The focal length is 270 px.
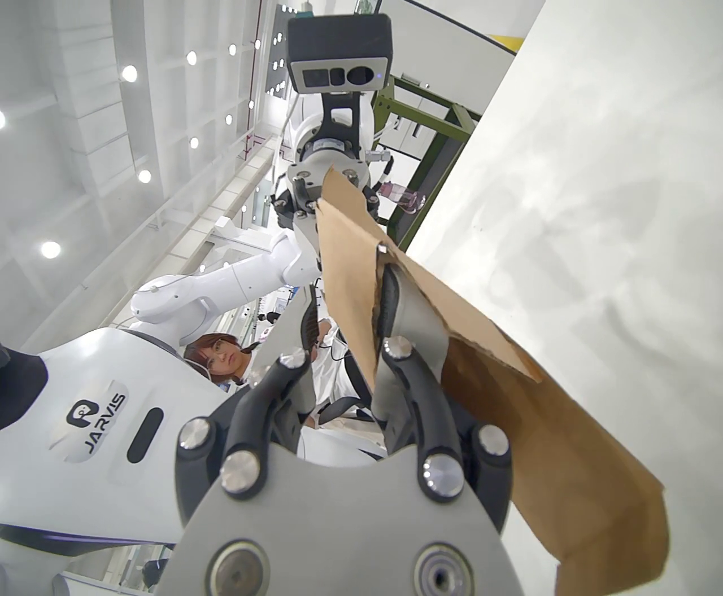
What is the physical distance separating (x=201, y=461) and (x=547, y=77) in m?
0.510

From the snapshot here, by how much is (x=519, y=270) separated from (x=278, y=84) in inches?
277.23

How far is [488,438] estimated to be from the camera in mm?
67

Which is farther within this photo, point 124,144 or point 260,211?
point 260,211

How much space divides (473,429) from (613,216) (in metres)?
0.264

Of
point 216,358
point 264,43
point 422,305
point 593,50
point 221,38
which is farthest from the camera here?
point 264,43

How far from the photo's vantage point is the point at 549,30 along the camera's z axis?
34.7cm

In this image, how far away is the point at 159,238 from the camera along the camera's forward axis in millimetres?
4791

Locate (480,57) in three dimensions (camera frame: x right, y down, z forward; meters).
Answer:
(0.520, -0.944, 1.081)

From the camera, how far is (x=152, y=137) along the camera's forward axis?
4.075m

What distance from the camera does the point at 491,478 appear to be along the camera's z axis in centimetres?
6.0

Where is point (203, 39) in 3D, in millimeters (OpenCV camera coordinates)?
(-2525, -3964, 4107)

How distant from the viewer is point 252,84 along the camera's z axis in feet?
18.621

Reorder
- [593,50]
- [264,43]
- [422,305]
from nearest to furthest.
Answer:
[422,305]
[593,50]
[264,43]

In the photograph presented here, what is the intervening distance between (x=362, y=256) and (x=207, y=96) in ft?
20.798

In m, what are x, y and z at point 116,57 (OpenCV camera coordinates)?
(-3.185, -2.952, 3.179)

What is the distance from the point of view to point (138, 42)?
324.2cm

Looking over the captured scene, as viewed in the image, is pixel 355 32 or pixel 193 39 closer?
pixel 355 32

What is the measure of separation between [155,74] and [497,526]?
220.61 inches

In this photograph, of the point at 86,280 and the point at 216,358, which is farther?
the point at 86,280

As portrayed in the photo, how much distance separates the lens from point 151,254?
15.403 feet

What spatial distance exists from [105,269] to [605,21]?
5552 mm

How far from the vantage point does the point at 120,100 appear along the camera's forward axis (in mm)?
3521
